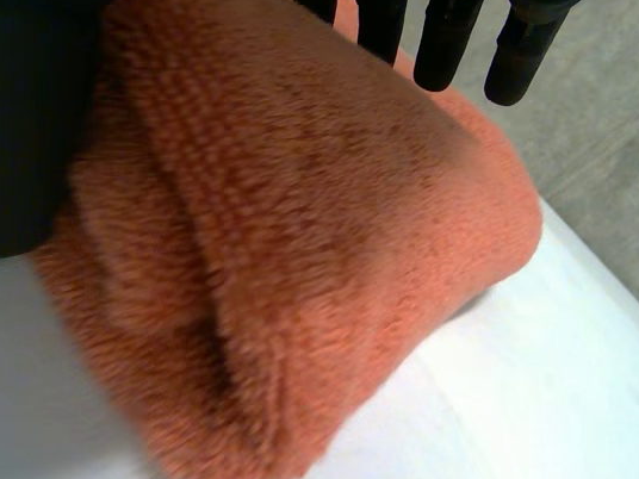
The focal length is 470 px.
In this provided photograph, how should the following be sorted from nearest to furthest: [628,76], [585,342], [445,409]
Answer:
[445,409]
[585,342]
[628,76]

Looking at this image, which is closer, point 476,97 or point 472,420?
point 472,420

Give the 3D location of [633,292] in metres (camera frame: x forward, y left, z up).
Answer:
(0.584, -0.380, -0.064)

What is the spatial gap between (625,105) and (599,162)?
0.241ft

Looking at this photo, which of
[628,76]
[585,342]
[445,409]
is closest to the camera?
[445,409]

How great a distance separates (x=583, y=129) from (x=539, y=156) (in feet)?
0.20

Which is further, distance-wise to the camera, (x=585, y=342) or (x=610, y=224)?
(x=610, y=224)

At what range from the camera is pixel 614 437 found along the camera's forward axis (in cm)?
22.6

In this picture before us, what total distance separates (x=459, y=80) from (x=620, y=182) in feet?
0.87

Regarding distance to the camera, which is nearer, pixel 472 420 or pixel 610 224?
pixel 472 420

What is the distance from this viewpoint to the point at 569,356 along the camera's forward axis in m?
0.26

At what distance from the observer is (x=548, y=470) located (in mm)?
170

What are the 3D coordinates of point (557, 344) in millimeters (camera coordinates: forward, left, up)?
(260, -128, -57)

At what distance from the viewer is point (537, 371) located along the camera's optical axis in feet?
0.72

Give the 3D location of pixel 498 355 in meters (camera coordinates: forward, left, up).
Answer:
(0.205, -0.076, -0.050)

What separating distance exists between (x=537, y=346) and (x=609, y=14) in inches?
21.82

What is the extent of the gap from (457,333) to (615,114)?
0.54m

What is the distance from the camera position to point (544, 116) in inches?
25.40

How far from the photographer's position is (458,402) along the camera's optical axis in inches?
6.45

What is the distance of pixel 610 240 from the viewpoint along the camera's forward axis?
0.60 meters

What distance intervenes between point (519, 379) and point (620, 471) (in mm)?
59

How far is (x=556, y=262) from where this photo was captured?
403 mm

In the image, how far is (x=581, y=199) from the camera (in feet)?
2.03
